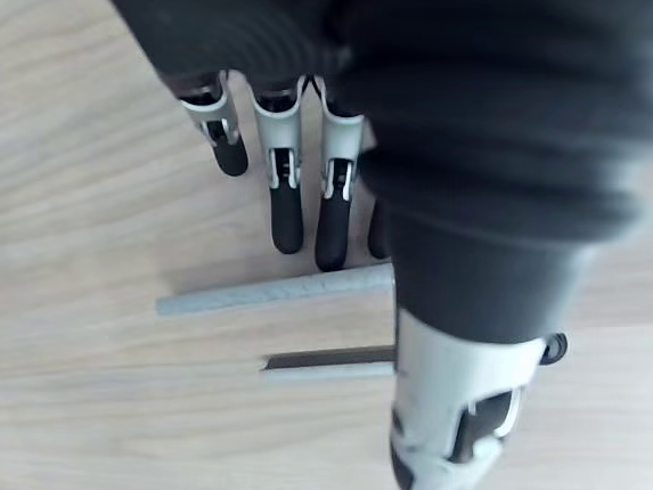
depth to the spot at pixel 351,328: 182 millimeters
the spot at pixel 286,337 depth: 200 millimeters
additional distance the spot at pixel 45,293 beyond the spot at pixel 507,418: 189 millimeters
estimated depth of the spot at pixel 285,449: 219 millimeters
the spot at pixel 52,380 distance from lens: 269 millimeters
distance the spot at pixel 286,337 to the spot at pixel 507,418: 144 millimeters
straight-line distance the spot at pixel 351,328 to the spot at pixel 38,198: 243 millimeters
